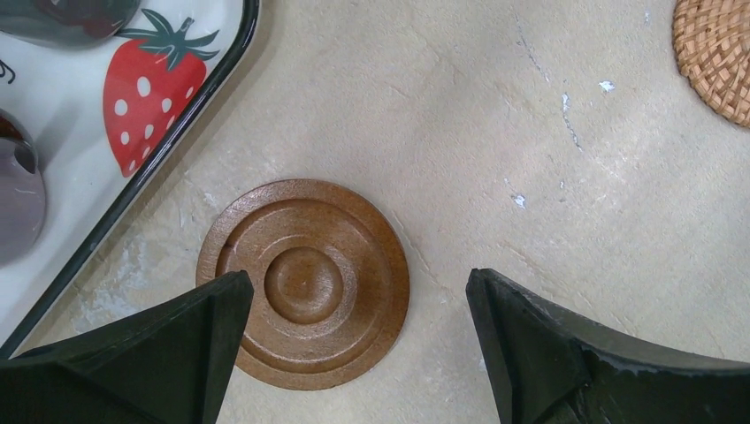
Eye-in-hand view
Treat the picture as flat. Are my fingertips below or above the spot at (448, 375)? Above
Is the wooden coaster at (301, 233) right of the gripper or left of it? Left
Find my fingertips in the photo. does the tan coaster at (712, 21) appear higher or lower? Higher
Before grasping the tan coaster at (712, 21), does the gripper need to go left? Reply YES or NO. NO
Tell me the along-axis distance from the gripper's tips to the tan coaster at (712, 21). Approximately 10.9 cm
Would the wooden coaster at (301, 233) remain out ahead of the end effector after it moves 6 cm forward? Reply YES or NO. NO
